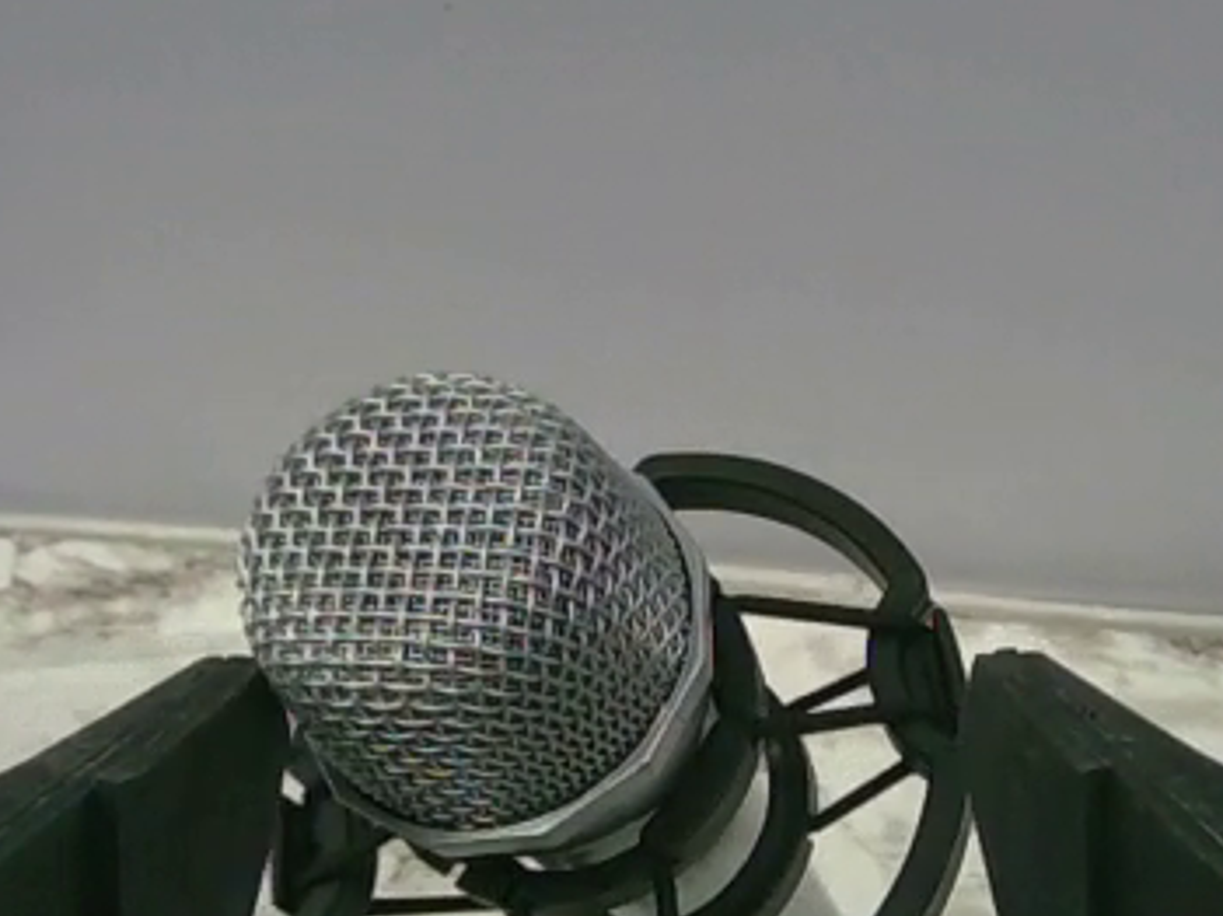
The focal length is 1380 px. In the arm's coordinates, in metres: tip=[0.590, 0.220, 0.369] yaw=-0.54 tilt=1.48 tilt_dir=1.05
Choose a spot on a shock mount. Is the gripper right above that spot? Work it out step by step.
Shock mount: pixel (910, 680)
Spot straight below the gripper: (620, 688)
Error right in the picture ≈ 0.031 m
Error up in the picture ≈ 0.013 m
Picture right, in the arm's axes = (cos(yaw), sin(yaw)) = (cos(-0.54), sin(-0.54)) = (0.858, -0.514)
Picture up, in the arm's axes = (-sin(yaw), cos(yaw)) = (0.514, 0.858)
Move = error right × picture right + error up × picture up = 0.031 × (0.858, -0.514) + 0.013 × (0.514, 0.858) = (0.033, -0.005) m
New position = tip + move = (0.590, 0.220) + (0.033, -0.005) = (0.623, 0.215) m
Length of the move = √(0.033² + (-0.005)²) = 0.033 m
Lined up (within 0.02 m)? 0.033 ≥ 0.02, so no
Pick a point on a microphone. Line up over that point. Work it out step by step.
Microphone: pixel (466, 599)
Spot straight below the gripper: (620, 688)
Error right in the picture ≈ -0.009 m
Error up in the picture ≈ -0.001 m
Picture right, in the arm's axes = (cos(yaw), sin(yaw)) = (cos(-0.54), sin(-0.54)) = (0.858, -0.514)
Picture up, in the arm's axes = (-sin(yaw), cos(yaw)) = (0.514, 0.858)
Move = error right × picture right + error up × picture up = -0.009 × (0.858, -0.514) + (-0.001) × (0.514, 0.858) = (-0.008, 0.004) m
New position = tip + move = (0.590, 0.220) + (-0.008, 0.004) = (0.582, 0.224) m
Length of the move = √((-0.008)² + 0.004²) = 0.009 m
Already lined up (within 0.02 m)? 0.009 < 0.02, so yes
